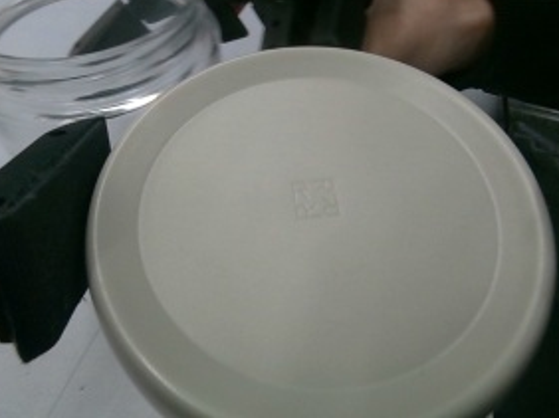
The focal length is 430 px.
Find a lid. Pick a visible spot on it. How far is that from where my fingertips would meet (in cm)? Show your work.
Where the fingertips would meet: pixel (298, 161), depth ≈ 10.8 cm
Lid: pixel (320, 230), depth ≈ 7.3 cm
Forward = object depth − fingertip depth = 7.3 − 10.8 = -3.5 cm
Right of the fingertips ≈ 0.2 cm
Down from the fingertips ≈ 1.3 cm
Distance = √(forward² + right² + down²) = √((-3.5)² + 0.2² + 1.3²) = 3.7 cm
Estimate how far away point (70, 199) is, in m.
0.073
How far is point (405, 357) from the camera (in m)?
0.062
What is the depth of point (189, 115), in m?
0.084
